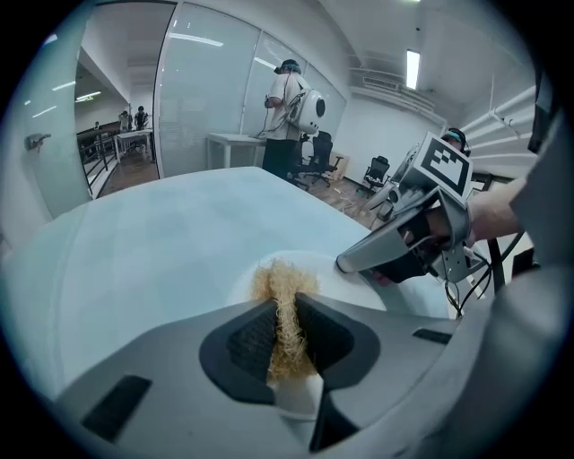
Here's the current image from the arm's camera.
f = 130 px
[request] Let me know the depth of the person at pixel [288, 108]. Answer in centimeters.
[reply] I'd say 97.5 centimeters.
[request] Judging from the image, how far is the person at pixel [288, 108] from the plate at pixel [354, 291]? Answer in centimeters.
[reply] Estimated: 141.8 centimeters.
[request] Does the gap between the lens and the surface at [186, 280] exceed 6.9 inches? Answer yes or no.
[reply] no
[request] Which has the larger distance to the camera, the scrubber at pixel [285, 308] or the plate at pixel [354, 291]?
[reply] The plate is the farther one.
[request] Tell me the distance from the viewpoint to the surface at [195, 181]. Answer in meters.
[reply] Looks like 0.243 meters.
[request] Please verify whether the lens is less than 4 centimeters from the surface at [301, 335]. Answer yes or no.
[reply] no
